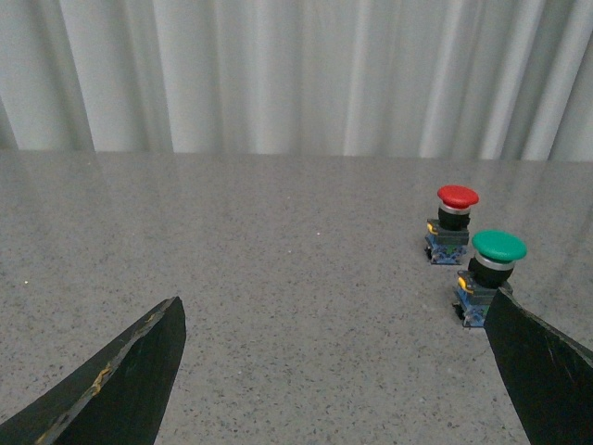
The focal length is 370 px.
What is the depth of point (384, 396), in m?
0.247
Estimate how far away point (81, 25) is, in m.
0.585
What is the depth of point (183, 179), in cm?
57.5
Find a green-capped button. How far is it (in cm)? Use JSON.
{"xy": [499, 247], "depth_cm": 27.5}
